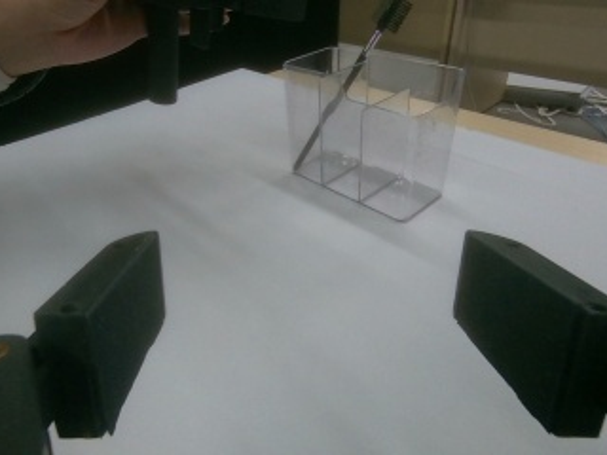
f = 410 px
| the holder at <403, 122> z distance from camera | 10.9 inches |
| farther object (pixel <232, 298> | pixel <65, 207>) | Pixel <65, 207> |
| shallower of pixel <264, 194> and pixel <579, 260> | Pixel <579, 260> |
| spatial distance the holder at <403, 122> to pixel <215, 306> | 6.7 inches |
| depth reading for pixel <61, 256> | 12.0 inches |
| pixel <268, 29> distance to camera | 45.5 inches |
| pixel <215, 306> camera distance | 10.3 inches |
| estimated 3D distance, pixel <579, 260> to pixel <232, 298> | 8.9 inches |
